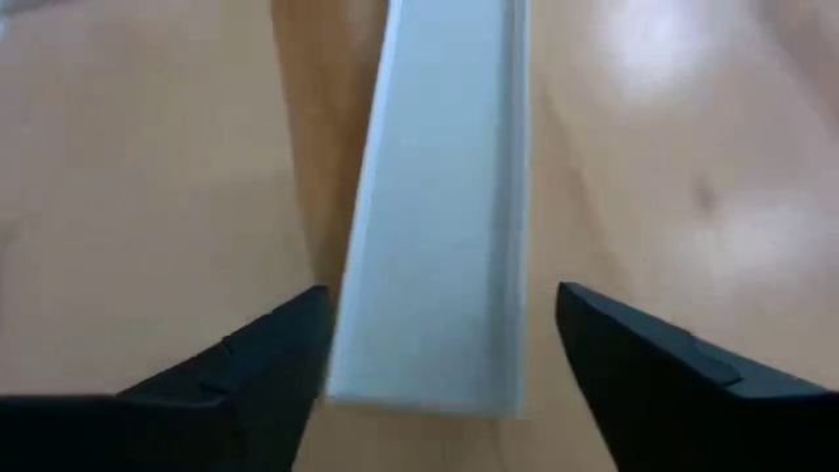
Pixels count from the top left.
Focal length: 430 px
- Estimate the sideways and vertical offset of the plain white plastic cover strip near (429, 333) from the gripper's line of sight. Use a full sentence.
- Pointing the fingers straight at the plain white plastic cover strip near (429, 333) calls for a shift of 8 mm to the left and 14 mm down.
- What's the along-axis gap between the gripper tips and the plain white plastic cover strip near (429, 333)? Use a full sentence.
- The approach-axis offset between the TCP and the plain white plastic cover strip near (429, 333) is 10 mm.
